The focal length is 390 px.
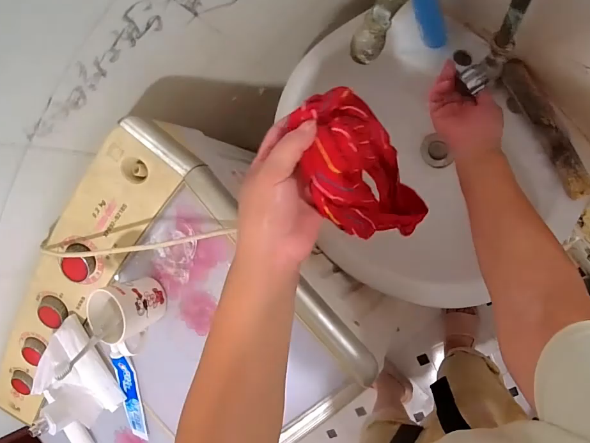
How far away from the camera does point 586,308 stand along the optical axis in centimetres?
27.2

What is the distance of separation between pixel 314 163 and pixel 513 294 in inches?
8.02

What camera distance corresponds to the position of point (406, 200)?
0.516m

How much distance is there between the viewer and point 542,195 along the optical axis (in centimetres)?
45.9

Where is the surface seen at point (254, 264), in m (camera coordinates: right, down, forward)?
(-0.030, 0.031, 0.286)

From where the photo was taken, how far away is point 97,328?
1.470 feet

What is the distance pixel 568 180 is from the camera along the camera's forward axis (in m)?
0.432

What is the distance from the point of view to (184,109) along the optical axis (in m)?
0.649

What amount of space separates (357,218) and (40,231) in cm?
48.1

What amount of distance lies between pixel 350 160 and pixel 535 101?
317 millimetres

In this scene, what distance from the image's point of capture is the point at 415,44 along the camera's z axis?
0.537 m

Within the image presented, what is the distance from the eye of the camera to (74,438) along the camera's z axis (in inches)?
22.17

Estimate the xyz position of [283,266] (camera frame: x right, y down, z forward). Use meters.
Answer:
(-0.009, 0.033, 0.293)

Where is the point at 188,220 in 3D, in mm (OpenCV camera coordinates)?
(-137, -5, 491)

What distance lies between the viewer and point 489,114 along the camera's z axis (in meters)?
0.411
